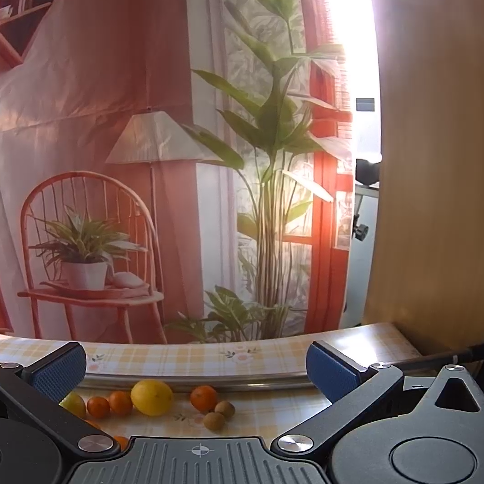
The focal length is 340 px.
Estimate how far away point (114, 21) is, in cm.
66.2
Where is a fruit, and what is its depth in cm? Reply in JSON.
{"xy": [152, 396], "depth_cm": 44.5}
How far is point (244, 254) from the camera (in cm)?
85.6
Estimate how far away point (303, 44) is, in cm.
64.6
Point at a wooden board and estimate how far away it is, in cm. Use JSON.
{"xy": [450, 58], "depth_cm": 39.1}
